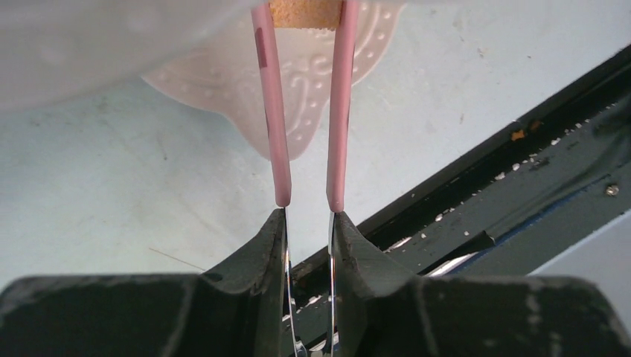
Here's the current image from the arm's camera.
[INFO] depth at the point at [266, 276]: 0.078 metres
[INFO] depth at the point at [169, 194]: 0.181 metres
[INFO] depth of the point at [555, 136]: 0.230 metres
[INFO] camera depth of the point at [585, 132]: 0.233 metres
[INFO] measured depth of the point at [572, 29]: 0.197 metres
